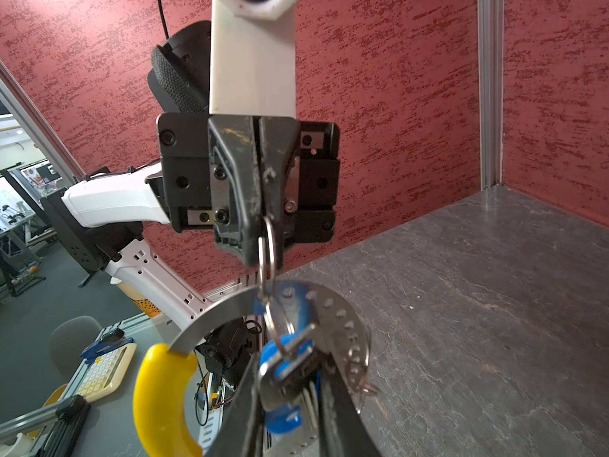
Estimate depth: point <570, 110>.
About 21.1 in.

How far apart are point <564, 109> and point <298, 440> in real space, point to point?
I'd say 29.7 in.

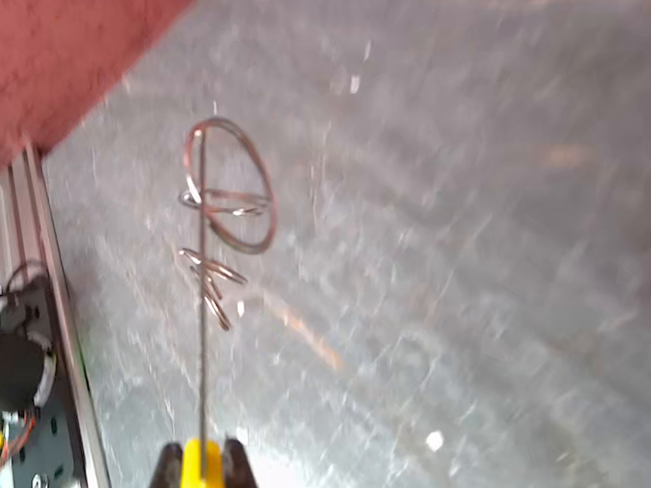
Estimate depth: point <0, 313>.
About 17.7 in.

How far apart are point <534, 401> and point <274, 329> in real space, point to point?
I'd say 5.8 in.

